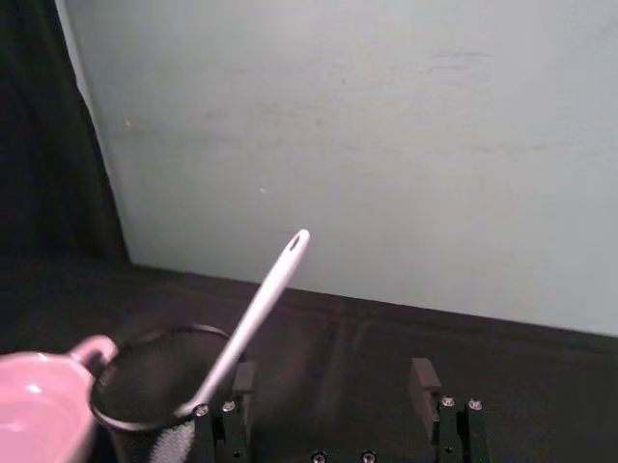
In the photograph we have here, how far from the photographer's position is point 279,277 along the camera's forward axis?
0.746ft

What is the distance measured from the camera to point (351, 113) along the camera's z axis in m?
0.697

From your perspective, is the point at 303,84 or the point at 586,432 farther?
the point at 303,84

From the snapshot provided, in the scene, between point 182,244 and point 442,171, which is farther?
point 182,244

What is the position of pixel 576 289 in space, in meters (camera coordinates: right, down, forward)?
(0.493, 0.106, 0.692)

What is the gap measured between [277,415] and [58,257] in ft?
1.657

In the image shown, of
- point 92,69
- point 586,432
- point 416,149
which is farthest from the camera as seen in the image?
point 92,69

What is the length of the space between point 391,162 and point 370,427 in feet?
1.654

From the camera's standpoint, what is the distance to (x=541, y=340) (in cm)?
37.9

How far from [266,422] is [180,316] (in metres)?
0.190

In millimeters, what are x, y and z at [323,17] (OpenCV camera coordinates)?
(27, -370, 650)

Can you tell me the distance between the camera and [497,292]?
74.2cm

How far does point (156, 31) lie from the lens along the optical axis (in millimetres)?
758

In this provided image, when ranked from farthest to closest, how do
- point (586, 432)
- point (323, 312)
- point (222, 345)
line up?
point (323, 312)
point (586, 432)
point (222, 345)

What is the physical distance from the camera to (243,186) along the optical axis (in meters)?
0.829

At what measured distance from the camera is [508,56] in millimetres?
588

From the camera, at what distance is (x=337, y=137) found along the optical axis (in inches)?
28.46

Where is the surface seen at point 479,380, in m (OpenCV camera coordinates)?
(0.156, 0.136, 0.344)

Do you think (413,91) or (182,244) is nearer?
(413,91)

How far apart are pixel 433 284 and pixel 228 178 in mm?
488

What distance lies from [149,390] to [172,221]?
0.733 m

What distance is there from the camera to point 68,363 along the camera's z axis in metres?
0.299

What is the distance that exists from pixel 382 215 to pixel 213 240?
41.0cm
